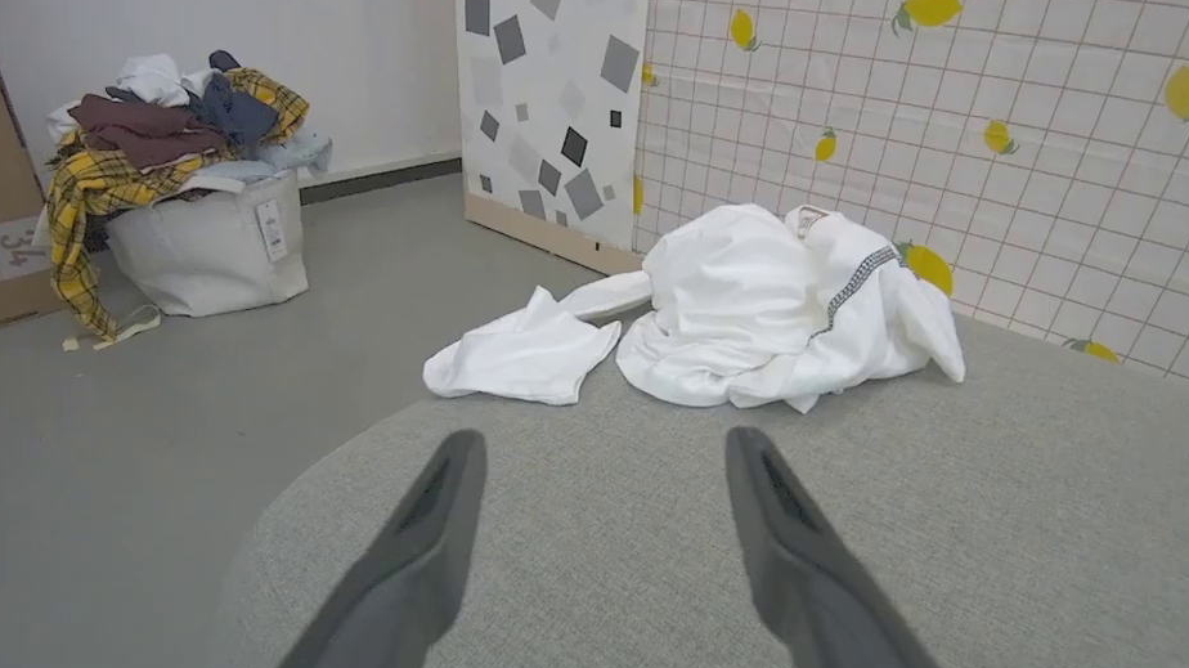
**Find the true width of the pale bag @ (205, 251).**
229 millimeters

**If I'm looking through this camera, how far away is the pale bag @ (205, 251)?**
1220 millimeters

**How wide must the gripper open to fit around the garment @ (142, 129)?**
108 millimeters

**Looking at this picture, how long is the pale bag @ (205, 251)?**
352 millimeters

